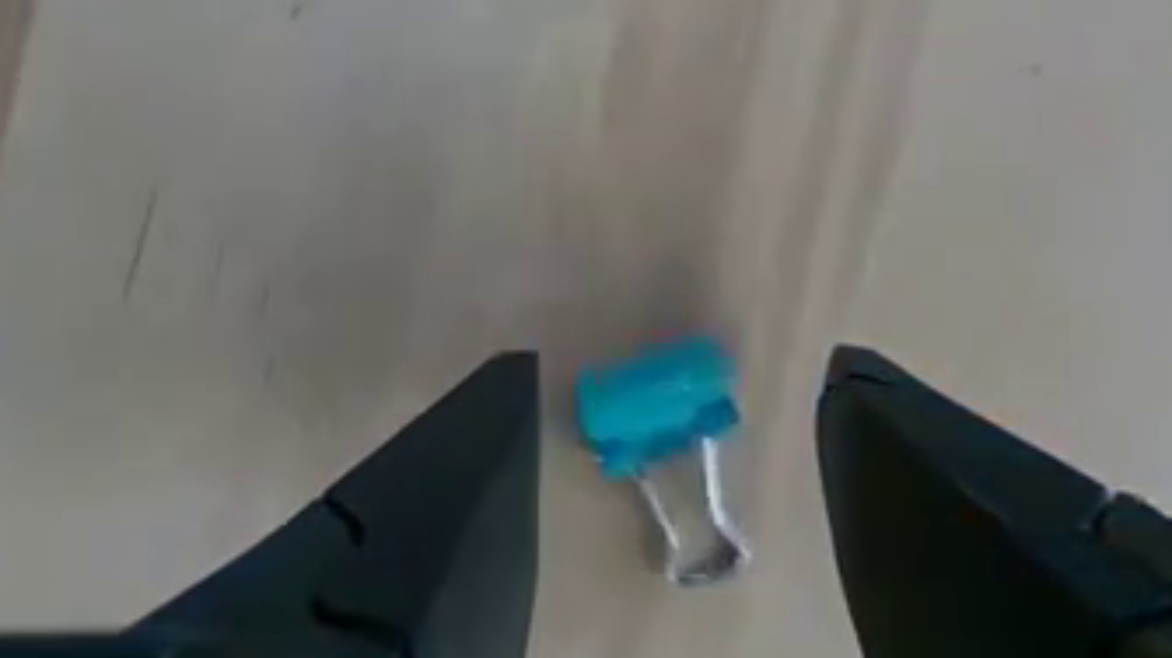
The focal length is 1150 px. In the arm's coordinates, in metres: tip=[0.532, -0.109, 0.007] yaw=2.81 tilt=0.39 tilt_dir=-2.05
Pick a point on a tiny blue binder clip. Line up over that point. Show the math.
Tiny blue binder clip: at (659, 407)
Going straight down, the gripper lands at: (698, 398)
Error right in the image ≈ -0.004 m
Error up in the image ≈ -0.001 m
Image right, in the arm's axes = (cos(yaw), sin(yaw)) = (cos(2.81), sin(2.81)) = (-0.946, 0.326)
Image up, in the arm's axes = (-sin(yaw), cos(yaw)) = (-0.326, -0.946)
Move = error right × image right + error up × image up = -0.004 × (-0.946, 0.326) + (-0.001) × (-0.326, -0.946) = (0.004, 0.000) m
New position = tip + move = (0.532, -0.109) + (0.004, 0.000) = (0.536, -0.109) m
Distance to move = √(0.004² + 0.000²) = 0.004 m
Lined up before the move (within 0.02 m)? 0.004 < 0.02, so yes
